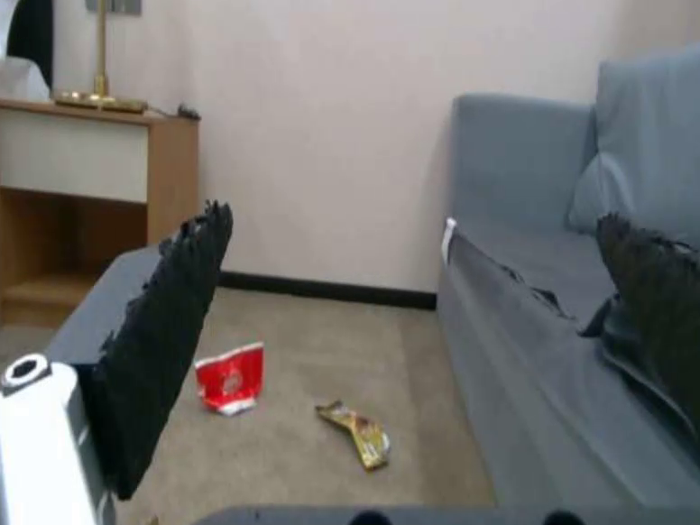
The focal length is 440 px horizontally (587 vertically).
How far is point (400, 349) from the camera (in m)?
1.281
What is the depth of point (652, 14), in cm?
147.5
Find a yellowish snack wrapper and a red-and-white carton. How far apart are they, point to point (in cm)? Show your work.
Yellowish snack wrapper: at (356, 432), depth ~ 88.3 cm
Red-and-white carton: at (232, 378), depth ~ 94.8 cm
Offset across the image ~ 28.0 cm
Depth offset = 94.8 - 88.3 = 6.5 cm
Straight-line distance = sqrt(offset across the image**2 + depth offset**2) = sqrt(28.0**2 + 6.5**2) = 28.7 cm
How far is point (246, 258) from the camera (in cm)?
153.3
